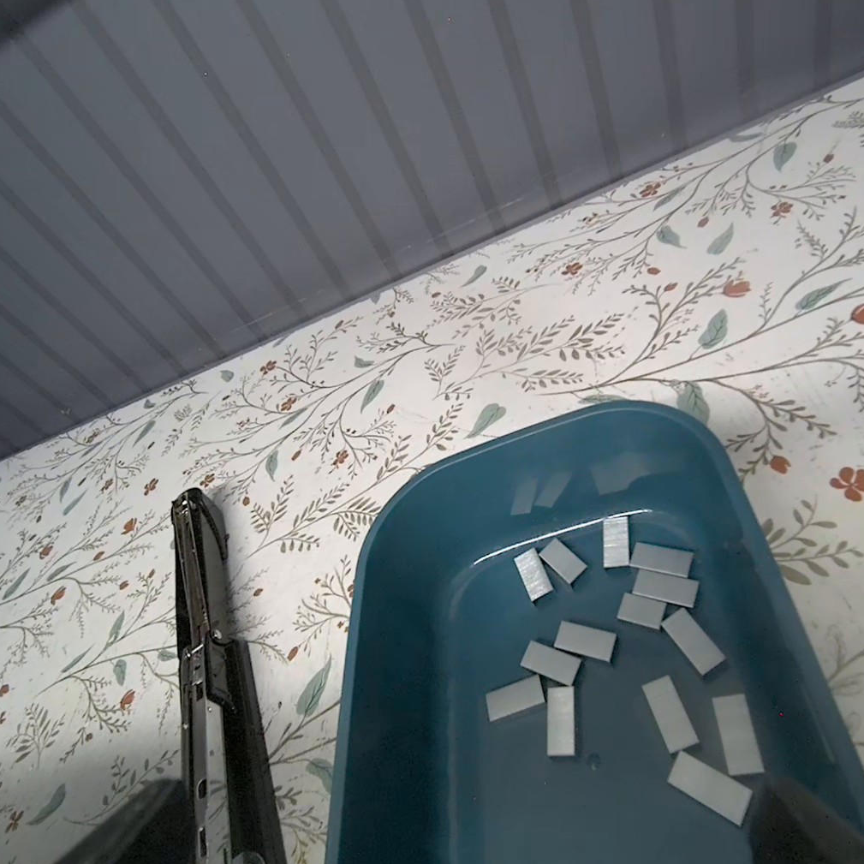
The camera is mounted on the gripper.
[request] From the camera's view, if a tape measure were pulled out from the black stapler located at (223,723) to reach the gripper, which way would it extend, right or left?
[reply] Right.
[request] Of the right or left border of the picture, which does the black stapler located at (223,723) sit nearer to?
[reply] Left.
